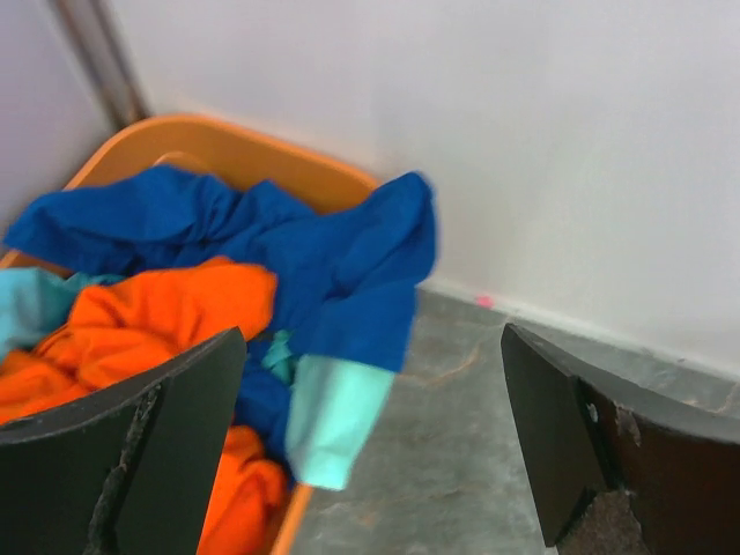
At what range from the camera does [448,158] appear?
1.272 feet

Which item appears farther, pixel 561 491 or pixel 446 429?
pixel 446 429

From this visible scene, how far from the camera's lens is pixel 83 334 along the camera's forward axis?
13.26 inches

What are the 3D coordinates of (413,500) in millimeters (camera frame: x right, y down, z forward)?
(37, 223, 455)

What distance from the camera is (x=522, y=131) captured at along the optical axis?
0.344 metres

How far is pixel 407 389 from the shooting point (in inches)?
19.81

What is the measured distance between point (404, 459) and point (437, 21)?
15.67 inches

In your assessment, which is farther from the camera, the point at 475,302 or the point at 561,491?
the point at 475,302

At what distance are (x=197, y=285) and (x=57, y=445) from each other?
12.40 inches

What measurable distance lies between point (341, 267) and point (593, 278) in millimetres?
279

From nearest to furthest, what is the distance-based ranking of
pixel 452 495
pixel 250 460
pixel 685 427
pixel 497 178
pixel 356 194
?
pixel 685 427 < pixel 250 460 < pixel 497 178 < pixel 356 194 < pixel 452 495

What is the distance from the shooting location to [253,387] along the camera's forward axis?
38.7cm

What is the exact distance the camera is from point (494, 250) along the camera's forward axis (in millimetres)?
483

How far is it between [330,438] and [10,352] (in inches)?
10.09

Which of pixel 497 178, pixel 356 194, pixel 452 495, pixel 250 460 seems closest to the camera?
pixel 250 460

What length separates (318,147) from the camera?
413 mm

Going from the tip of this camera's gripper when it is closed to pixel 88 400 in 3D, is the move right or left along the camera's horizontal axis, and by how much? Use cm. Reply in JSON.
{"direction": "left", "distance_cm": 5.4}

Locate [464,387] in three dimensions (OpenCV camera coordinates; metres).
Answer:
(0.100, 0.123, 0.513)

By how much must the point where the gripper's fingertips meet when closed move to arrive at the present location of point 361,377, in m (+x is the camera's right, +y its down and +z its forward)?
(-0.009, 0.052, 0.175)

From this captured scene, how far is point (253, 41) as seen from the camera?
1.093 ft

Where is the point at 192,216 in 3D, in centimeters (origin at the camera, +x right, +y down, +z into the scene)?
(-17.5, -5.9, 42.8)

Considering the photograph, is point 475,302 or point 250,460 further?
point 475,302

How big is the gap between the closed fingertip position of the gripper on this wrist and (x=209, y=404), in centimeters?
5.5

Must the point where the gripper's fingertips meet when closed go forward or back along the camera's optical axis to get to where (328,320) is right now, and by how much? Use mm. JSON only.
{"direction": "forward", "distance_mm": 196}

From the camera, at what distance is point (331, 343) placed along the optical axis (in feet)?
1.101

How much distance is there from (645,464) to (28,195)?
436mm

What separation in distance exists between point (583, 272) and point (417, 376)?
0.210 m
